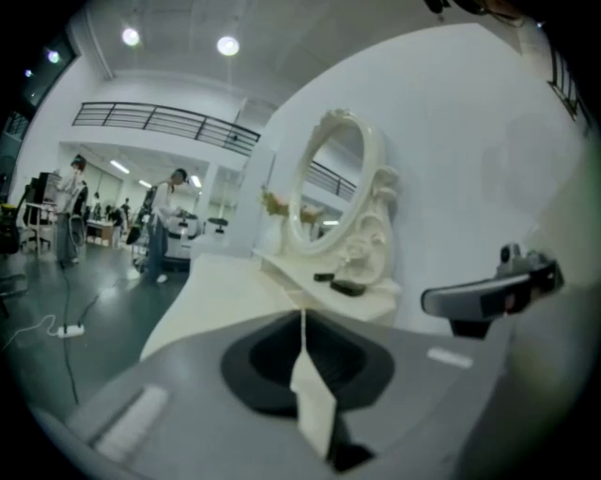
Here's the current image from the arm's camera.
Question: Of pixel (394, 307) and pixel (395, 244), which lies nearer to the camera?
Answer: pixel (394, 307)

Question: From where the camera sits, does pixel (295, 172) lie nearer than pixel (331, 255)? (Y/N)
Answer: N

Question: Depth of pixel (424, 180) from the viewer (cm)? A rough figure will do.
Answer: 28 cm

